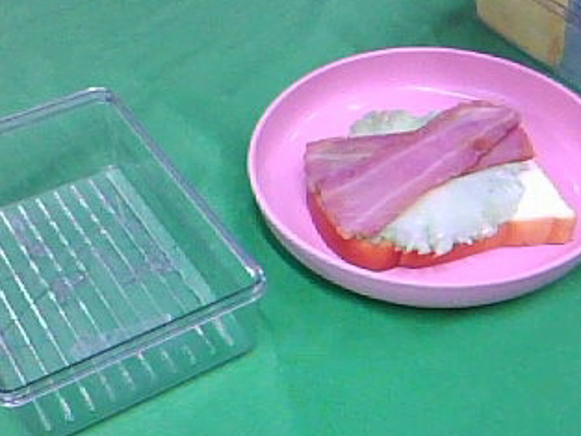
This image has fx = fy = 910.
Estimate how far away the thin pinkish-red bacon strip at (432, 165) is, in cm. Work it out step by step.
True size ≈ 12.9 cm
Edges: (311, 197), (528, 140)
Size in the image = √((528 - 311)² + (197 - 140)²) = 224 px
Depth = focal length · true size / size in the image = 910 · 12.9 / 224 = 52.4 cm
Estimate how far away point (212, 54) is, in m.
0.644
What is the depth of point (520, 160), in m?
0.514
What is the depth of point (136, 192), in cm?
54.5
